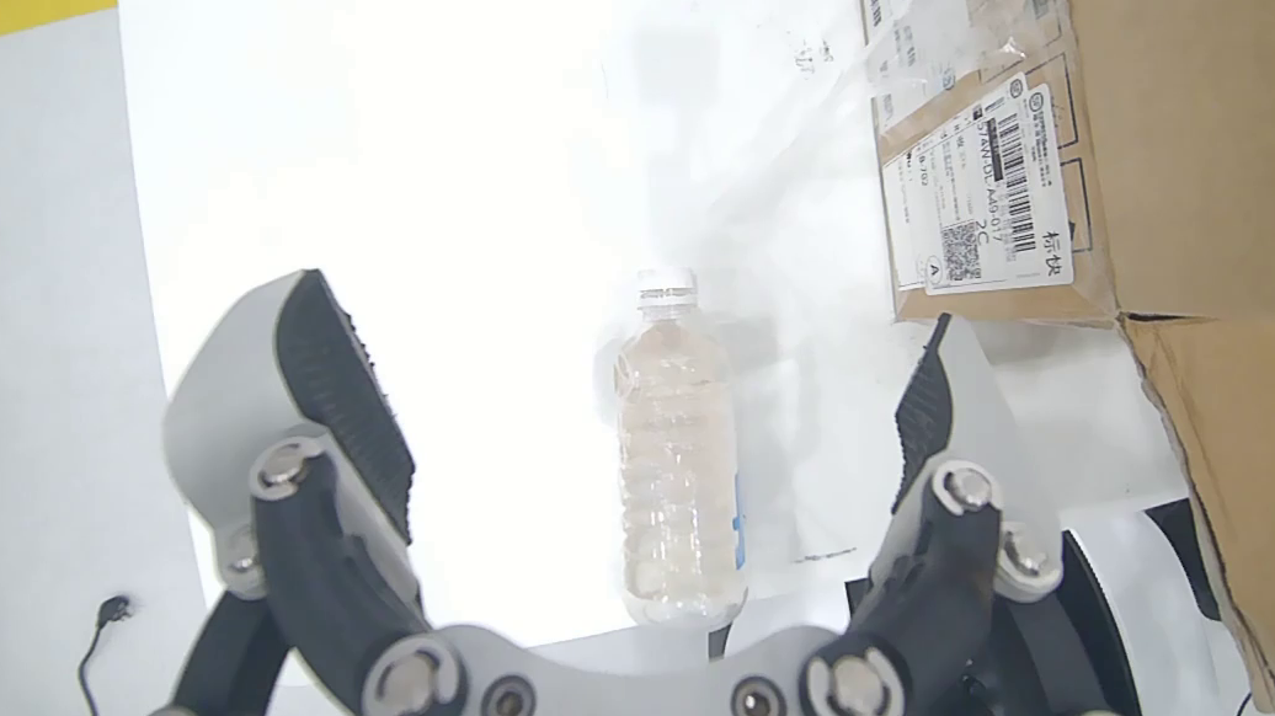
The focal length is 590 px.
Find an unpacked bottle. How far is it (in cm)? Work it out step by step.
Position in the image: (677, 474)
Endpoints: (668, 270), (686, 623)
Apparent span = √((686 - 668)² + (623 - 270)²) = 353 px
Actual span ≈ 16.8 cm
Depth = focal length · actual span / apparent span = 590 · 16.8 / 353 = 28.1 cm
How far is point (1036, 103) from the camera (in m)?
0.214
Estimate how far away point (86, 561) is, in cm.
33.4
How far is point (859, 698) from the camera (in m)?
0.057
